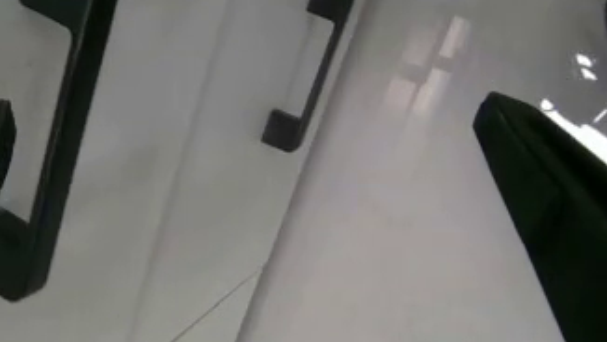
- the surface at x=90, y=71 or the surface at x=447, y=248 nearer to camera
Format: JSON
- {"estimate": "surface at x=90, y=71"}
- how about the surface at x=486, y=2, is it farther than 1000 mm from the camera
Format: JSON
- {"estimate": false}
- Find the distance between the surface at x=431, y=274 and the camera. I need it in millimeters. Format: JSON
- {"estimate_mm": 561}
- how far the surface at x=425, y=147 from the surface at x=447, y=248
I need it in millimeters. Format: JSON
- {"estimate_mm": 90}
